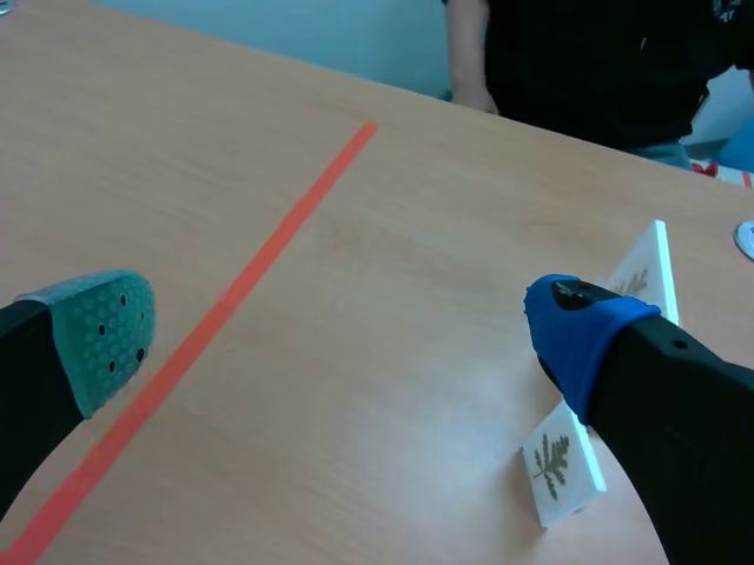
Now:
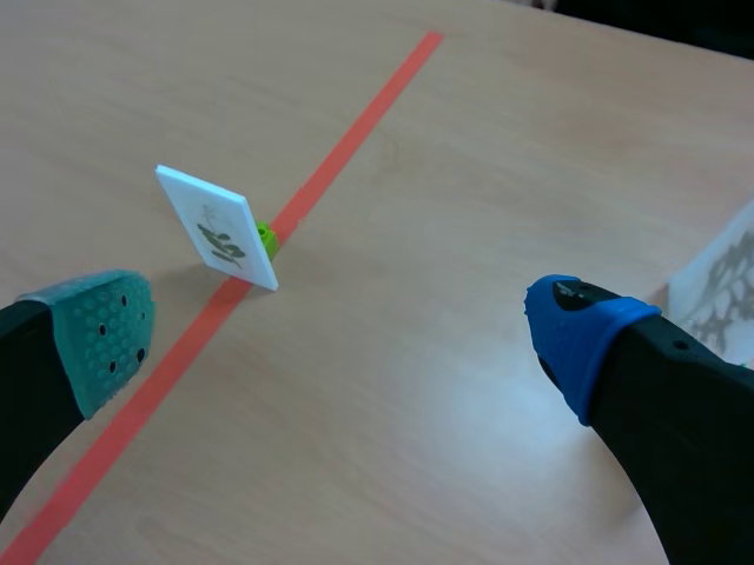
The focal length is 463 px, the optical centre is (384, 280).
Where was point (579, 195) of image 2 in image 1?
[491, 267]
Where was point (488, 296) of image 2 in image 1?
[414, 355]
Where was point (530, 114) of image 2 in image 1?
[451, 197]
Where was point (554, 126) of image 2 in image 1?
[471, 207]
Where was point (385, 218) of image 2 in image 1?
[326, 287]
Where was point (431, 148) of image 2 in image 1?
[367, 226]
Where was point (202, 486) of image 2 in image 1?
[153, 537]
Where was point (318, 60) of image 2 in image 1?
[268, 145]
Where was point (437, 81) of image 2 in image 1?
[373, 167]
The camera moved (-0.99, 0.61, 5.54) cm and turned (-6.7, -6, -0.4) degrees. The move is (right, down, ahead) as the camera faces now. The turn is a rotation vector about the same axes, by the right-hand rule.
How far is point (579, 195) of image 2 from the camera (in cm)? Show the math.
Same point in image 1: (491, 267)
Lens distortion: small
With the camera's turn undone = (491, 267) rotated by (6.7, 6, 0.4) degrees = (545, 212)
Shift in x = 545 - 579 = -34 px
Pixels from centre = 545 - 384 = 161 px
Depth = (focal length × move right - pixels from centre × move ahead) / shift = (463 × (-0.99) - 161 × 5.54) / (-34) = (-458.37 - 891.94) / (-34) = -1350.31 / (-34) = 39.7 cm
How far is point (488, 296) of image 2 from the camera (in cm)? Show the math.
Same point in image 1: (414, 355)
Lens distortion: small
With the camera's turn undone = (414, 355) rotated by (6.7, 6, 0.4) degrees = (462, 301)
Shift in x = 462 - 488 = -26 px
Pixels from centre = 462 - 384 = 78 px
Depth = (focal length × move right - pixels from centre × move ahead) / shift = (463 × (-0.99) - 78 × 5.54) / (-26) = (-458.37 - 432.12) / (-26) = -890.49 / (-26) = 34.2 cm
